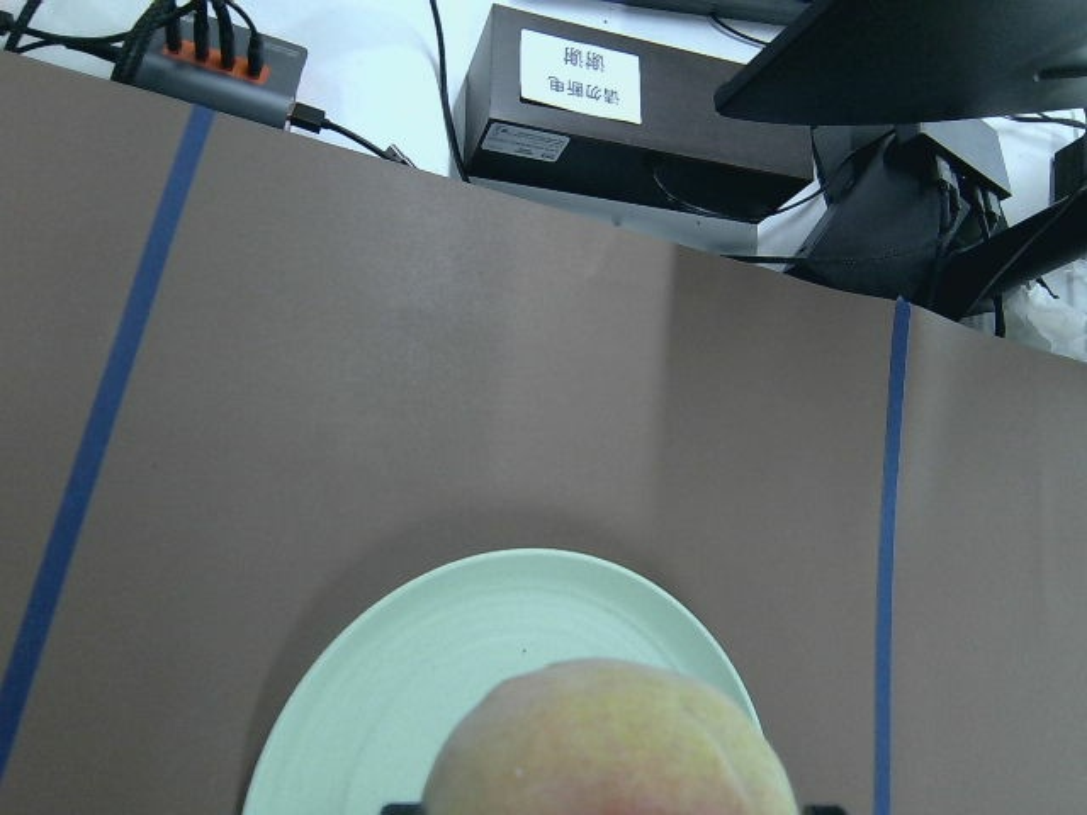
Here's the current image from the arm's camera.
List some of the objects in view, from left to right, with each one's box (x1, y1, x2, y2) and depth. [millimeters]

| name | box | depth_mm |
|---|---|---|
| light green plate | [245, 548, 758, 815] | 325 |
| black box | [464, 7, 814, 222] | 487 |

